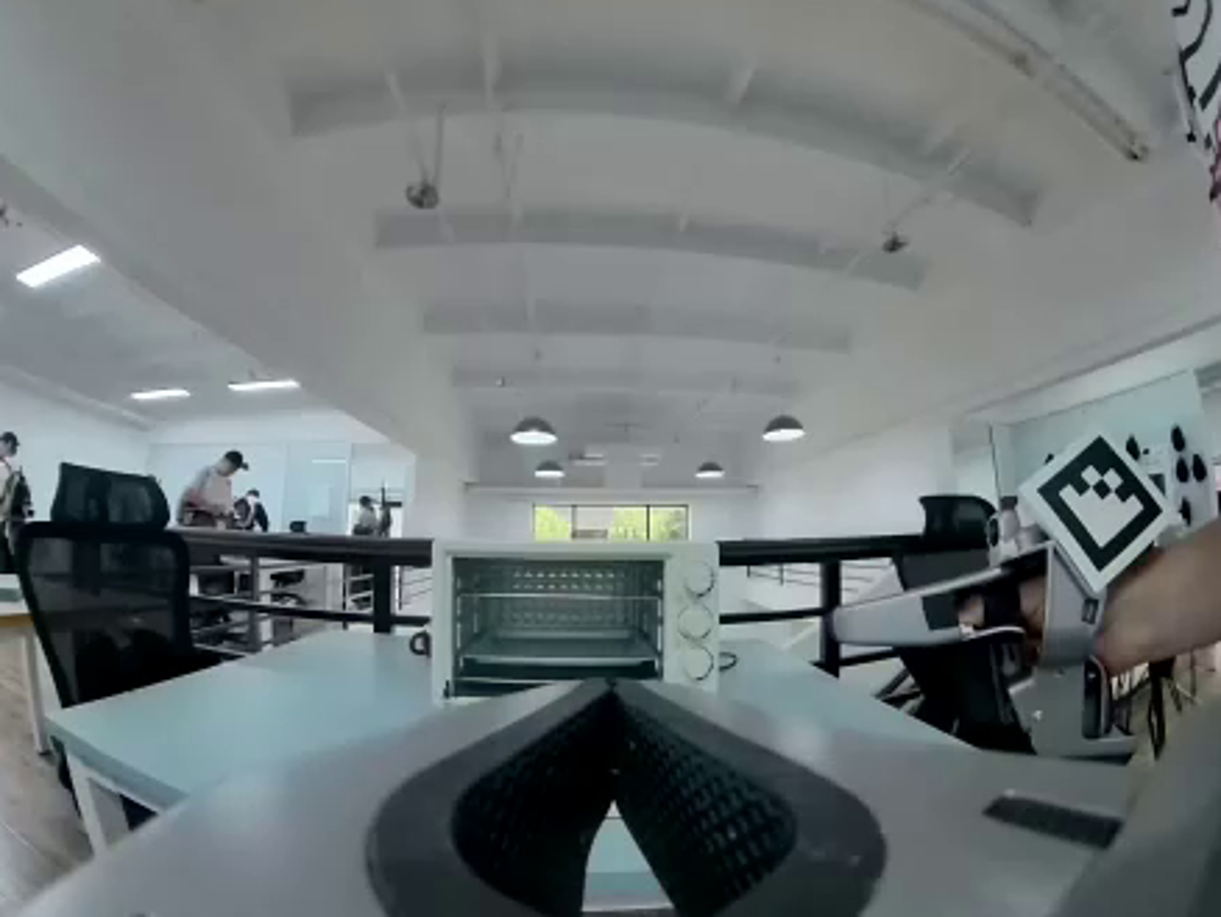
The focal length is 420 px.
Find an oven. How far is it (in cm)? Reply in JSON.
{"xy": [531, 611], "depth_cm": 82.0}
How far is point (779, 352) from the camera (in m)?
4.794
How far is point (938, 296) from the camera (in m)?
3.656
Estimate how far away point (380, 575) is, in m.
1.142
